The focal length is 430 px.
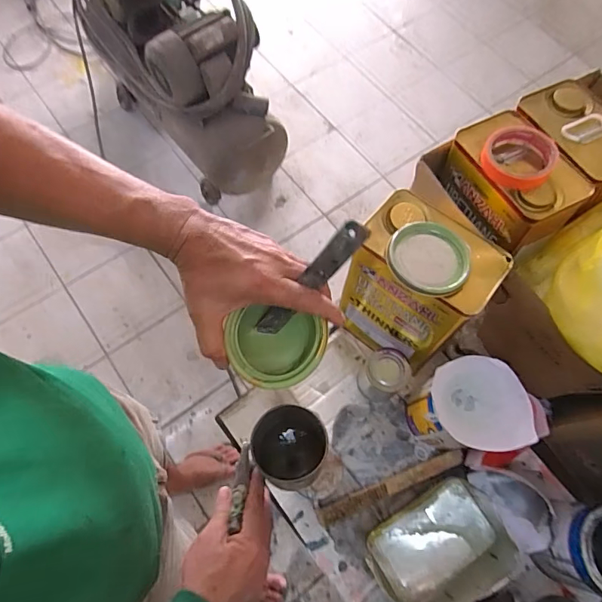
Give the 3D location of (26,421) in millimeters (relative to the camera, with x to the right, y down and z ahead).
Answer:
(-182, 80, 286)

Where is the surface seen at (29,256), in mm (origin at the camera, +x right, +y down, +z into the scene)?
(-987, -163, 1567)

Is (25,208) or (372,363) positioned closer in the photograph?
(25,208)

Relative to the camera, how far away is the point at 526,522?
0.60m

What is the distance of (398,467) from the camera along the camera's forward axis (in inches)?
25.31

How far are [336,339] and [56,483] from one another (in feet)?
1.61

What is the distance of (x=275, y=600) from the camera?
1.14 meters

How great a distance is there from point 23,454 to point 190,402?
1.15 m

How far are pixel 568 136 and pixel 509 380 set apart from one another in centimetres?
33.4

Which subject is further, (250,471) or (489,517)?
(489,517)

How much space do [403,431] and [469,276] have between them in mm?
282

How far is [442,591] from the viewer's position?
57.1cm

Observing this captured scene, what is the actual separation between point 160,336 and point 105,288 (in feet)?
0.87

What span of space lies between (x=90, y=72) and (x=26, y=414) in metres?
2.21

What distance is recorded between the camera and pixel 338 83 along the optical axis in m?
1.92

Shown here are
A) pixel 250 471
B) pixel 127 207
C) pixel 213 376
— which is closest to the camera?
pixel 127 207

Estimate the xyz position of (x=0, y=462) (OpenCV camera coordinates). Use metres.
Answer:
(-0.175, 0.094, 0.252)

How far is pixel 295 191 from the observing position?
169.6cm

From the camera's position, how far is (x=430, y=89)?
1.89 m

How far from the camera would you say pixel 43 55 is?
2.06m

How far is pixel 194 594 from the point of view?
40.0 cm

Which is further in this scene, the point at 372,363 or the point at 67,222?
the point at 372,363

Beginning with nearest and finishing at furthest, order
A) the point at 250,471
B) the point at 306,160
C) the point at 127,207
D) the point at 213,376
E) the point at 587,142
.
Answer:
the point at 127,207 < the point at 250,471 < the point at 587,142 < the point at 213,376 < the point at 306,160
